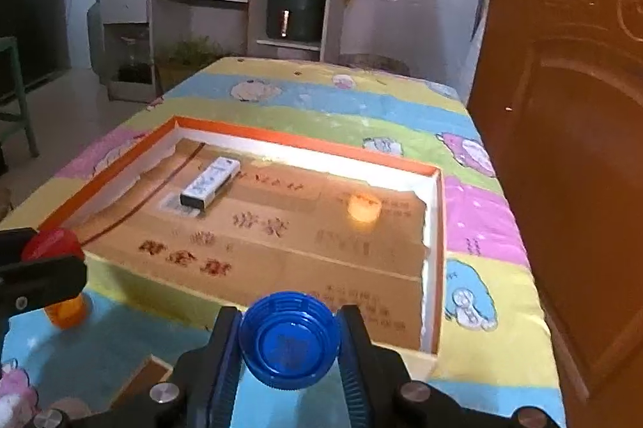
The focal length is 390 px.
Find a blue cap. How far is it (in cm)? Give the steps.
Position in the image: (289, 336)
Edge pixels: (274, 293), (306, 387)
Size in pixels = sqrt((306 - 274)**2 + (387 - 293)**2) = 99 px
Actual size ~ 2.9 cm
Depth = focal length * actual size / size in pixels = 390 * 2.9 / 99 = 11.4 cm
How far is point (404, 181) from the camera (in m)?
0.39
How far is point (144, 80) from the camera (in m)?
1.88
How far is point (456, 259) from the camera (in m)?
0.32
